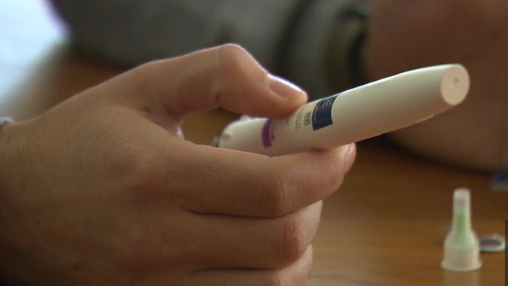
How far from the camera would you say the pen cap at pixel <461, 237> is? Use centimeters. about 46.3 cm
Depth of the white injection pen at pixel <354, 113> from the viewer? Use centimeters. about 39.2 cm
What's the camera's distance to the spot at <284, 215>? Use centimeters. about 42.3 cm
